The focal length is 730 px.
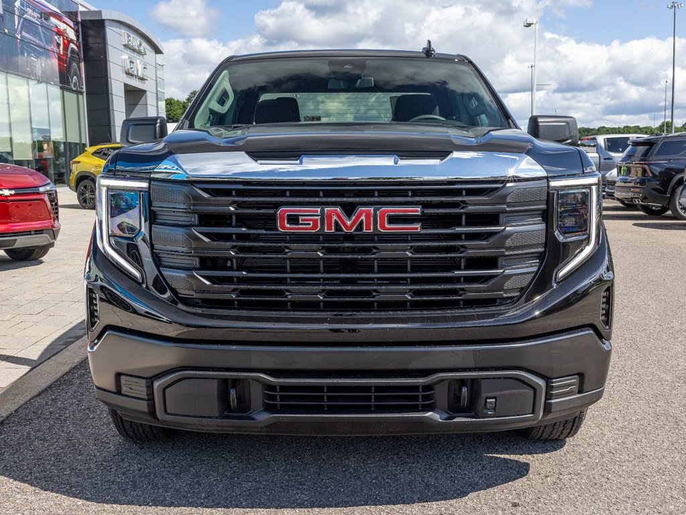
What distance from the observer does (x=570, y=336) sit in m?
2.71

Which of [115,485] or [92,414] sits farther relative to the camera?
[92,414]

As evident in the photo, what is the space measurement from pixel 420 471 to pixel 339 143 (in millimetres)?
1411

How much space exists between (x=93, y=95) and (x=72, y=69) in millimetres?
3262

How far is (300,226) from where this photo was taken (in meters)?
2.62

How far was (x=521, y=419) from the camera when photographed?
2.74m

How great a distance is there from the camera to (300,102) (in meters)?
4.24

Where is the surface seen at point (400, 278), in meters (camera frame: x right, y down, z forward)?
(0.21, 0.08, 2.69)

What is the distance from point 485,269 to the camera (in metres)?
2.71

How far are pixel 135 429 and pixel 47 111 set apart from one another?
2500cm

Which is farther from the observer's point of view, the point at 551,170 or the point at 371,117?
the point at 371,117

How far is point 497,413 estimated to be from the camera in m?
2.71

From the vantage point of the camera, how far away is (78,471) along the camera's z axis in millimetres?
3086

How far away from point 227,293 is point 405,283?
657 millimetres

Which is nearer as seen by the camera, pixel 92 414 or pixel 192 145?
pixel 192 145

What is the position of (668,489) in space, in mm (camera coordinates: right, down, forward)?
(1288, 918, 2891)

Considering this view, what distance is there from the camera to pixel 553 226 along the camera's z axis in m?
2.74

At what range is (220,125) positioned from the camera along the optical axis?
404 cm

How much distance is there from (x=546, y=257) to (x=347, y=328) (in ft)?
2.64

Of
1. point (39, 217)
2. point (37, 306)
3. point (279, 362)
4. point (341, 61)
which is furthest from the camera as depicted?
point (39, 217)

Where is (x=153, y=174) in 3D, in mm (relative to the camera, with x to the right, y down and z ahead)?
(-713, -314, 2742)

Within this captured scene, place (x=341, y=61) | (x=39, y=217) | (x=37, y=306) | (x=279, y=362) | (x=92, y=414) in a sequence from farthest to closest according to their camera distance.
(x=39, y=217)
(x=37, y=306)
(x=341, y=61)
(x=92, y=414)
(x=279, y=362)

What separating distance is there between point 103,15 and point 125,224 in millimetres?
31639
